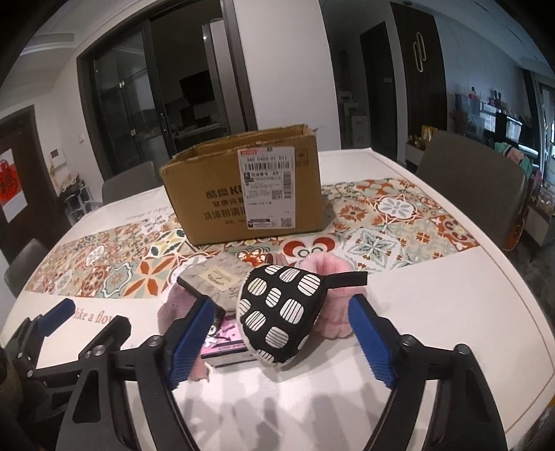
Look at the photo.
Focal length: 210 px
<question>closest to cam between the mauve fuzzy cloth at pixel (173, 305) and the open cardboard box at pixel (243, 194)?</question>
<answer>the mauve fuzzy cloth</answer>
<question>depth from camera for the grey notebook at pixel (215, 278)</question>
<answer>9.2 inches</answer>
<question>Which of these two is further from the camera: the pink-covered booklet at pixel (225, 343), the spot at (373, 157)?</question>
<answer>the spot at (373, 157)</answer>
<question>Give me the depth of the black-and-white spotted oven mitt at pixel (281, 312).</question>
<answer>6.2 inches</answer>
<question>Measure how far the mauve fuzzy cloth at pixel (173, 305) and the open cardboard box at pixel (243, 194) are from each other.</question>
<answer>6.9 inches</answer>
<question>The spot at (172, 246) — depth?</question>
<answer>14.8 inches</answer>
<question>What's the distance to the spot at (167, 218) from the camera position?</question>
<answer>19.1 inches</answer>
